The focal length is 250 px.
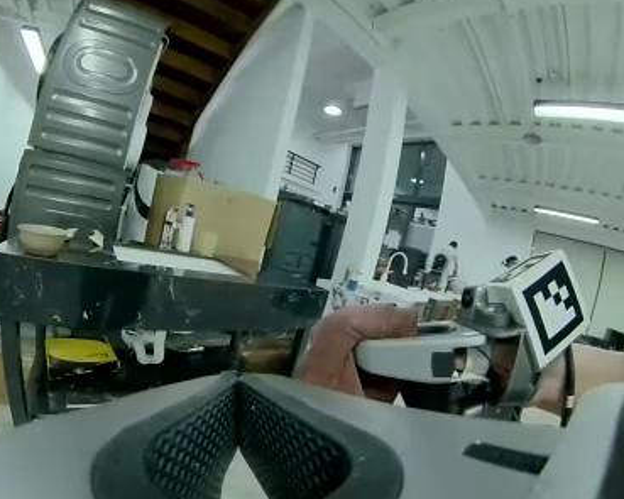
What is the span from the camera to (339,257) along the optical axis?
2.18 metres

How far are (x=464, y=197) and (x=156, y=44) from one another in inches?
271.46

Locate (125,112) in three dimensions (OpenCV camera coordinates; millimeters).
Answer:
(-836, -679, 911)

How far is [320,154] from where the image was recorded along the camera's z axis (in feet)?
20.86

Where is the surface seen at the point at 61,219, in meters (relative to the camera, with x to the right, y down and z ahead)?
(-1.100, -0.151, 0.785)

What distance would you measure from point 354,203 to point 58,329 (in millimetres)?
2210

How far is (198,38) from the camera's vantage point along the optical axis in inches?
62.84

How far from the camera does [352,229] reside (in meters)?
2.15

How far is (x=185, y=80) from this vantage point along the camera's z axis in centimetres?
193.2

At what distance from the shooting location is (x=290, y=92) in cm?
154.4

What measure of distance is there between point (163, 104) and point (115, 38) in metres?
1.47

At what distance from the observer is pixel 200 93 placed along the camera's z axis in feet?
6.98

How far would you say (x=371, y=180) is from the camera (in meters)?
2.10

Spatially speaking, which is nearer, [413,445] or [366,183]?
[413,445]

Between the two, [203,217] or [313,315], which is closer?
[313,315]

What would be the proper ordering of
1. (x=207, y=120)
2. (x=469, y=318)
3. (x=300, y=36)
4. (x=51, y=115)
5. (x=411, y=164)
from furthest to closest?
(x=411, y=164) → (x=207, y=120) → (x=300, y=36) → (x=51, y=115) → (x=469, y=318)

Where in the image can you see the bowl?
[43, 237]

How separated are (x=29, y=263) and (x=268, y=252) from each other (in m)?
1.48
